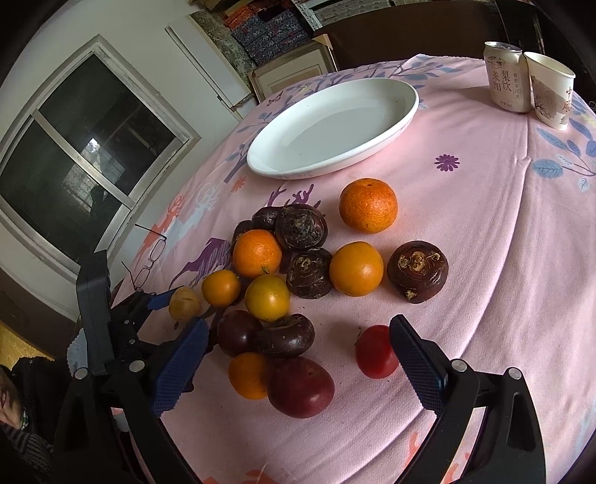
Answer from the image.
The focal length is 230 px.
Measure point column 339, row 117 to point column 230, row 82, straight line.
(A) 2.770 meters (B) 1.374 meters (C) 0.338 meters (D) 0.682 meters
(B) 1.374 meters
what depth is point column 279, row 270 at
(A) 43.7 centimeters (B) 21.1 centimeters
(B) 21.1 centimeters
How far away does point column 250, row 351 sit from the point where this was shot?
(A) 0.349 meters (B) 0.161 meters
(B) 0.161 meters
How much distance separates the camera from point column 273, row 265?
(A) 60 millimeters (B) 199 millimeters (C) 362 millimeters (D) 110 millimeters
(B) 199 millimeters
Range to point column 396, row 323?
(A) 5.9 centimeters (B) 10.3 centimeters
(B) 10.3 centimeters
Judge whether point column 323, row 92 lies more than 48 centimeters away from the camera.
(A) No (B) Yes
(A) No
